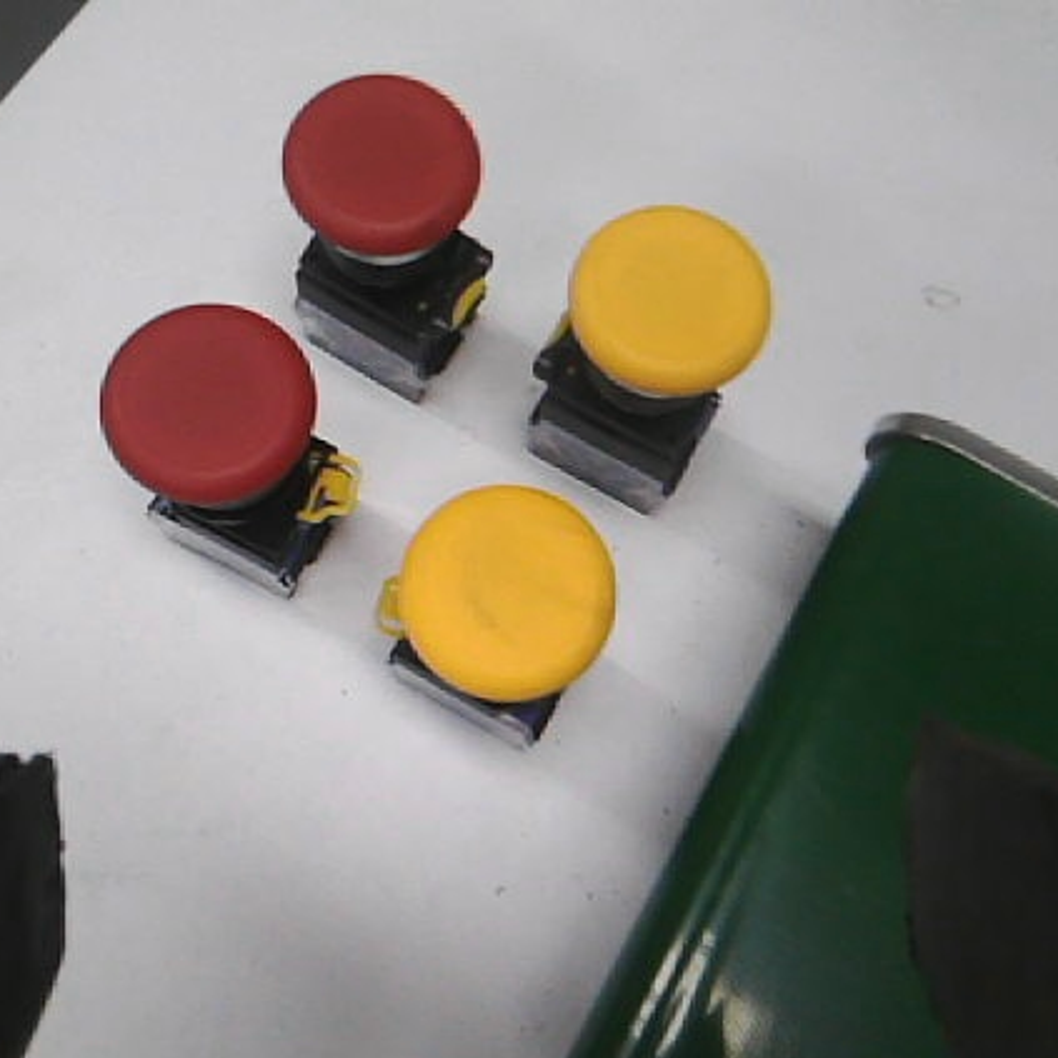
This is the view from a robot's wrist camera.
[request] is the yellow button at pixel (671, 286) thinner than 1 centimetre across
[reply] Nope.
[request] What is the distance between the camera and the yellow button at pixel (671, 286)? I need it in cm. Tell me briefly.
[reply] 22.9 centimetres or so.
